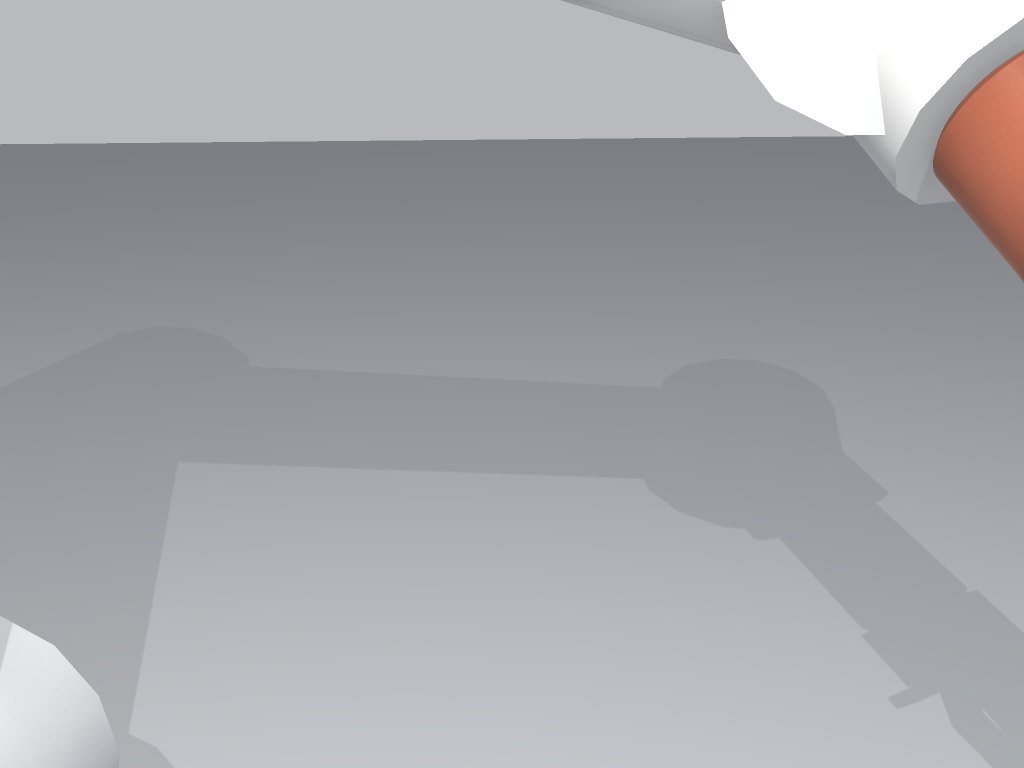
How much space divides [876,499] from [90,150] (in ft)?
11.94

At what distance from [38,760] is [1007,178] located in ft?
1.09

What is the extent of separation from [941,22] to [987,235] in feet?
0.20

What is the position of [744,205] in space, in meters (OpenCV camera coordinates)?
(0.523, -0.402, 2.444)

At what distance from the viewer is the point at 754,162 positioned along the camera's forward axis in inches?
130.62

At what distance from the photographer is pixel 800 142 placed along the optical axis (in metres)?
3.97

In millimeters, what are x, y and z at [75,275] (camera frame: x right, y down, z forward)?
(-705, -175, 1752)

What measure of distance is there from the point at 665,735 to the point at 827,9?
0.40 metres

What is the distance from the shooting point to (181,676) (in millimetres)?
633

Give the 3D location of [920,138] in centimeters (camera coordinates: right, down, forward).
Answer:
(11.6, -7.0, 30.8)

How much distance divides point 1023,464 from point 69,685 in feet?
2.71

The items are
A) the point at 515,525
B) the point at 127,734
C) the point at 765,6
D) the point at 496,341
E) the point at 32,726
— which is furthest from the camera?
the point at 496,341

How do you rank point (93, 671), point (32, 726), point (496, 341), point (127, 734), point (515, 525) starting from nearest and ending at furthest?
point (32, 726)
point (127, 734)
point (93, 671)
point (515, 525)
point (496, 341)

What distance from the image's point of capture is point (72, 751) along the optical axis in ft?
1.16

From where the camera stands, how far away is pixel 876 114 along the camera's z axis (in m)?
0.31

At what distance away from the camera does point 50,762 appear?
0.34m

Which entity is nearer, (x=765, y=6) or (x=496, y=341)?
(x=765, y=6)

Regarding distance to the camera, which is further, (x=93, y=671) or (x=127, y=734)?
(x=93, y=671)

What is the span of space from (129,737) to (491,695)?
0.20 metres

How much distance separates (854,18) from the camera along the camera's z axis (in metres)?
0.30

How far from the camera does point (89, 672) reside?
63.8cm

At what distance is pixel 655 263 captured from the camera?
1.81 meters

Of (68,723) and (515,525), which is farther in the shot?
(515,525)
